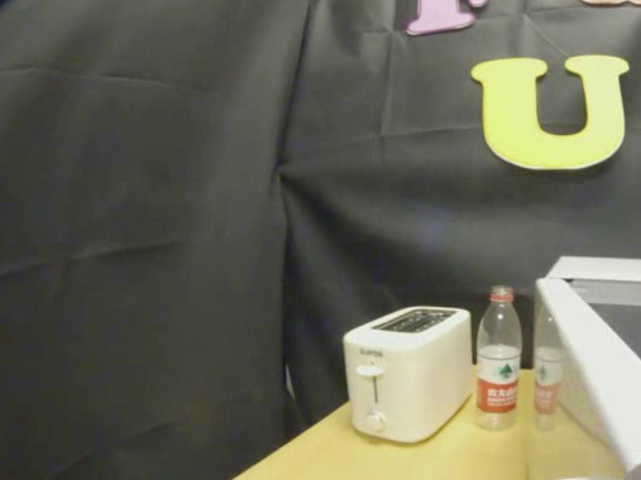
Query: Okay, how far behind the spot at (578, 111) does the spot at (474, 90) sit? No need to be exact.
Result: Approximately 13 cm
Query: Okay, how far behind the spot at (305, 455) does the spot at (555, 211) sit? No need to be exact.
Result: Approximately 19 cm
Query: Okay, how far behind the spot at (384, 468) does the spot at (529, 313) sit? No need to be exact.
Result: Approximately 27 cm
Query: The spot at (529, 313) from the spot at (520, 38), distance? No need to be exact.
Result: Approximately 74 cm
